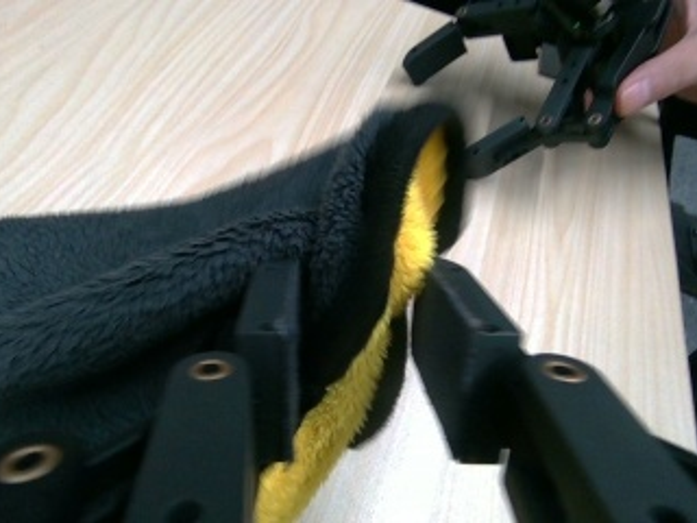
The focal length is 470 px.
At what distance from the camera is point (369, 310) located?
0.304ft

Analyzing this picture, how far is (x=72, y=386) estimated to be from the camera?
0.398ft

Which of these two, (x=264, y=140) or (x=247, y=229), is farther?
(x=264, y=140)

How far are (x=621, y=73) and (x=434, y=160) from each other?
0.581 ft

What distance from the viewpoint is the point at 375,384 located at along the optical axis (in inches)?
4.12

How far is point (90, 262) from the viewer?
178mm

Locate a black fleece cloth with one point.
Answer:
[72, 295]

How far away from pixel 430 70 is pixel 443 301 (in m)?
0.268

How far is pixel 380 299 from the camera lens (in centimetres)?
9.4

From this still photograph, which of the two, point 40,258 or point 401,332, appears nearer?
point 401,332

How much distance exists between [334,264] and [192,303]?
38mm

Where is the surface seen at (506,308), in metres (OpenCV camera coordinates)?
(0.075, 0.022, 0.232)

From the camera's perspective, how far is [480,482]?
18.3 cm

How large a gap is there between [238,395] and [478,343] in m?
0.038

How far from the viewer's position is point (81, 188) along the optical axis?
0.219m

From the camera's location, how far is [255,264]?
0.349 ft

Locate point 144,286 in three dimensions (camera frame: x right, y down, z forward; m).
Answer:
(-0.050, 0.006, 0.113)

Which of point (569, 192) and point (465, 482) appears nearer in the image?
point (465, 482)
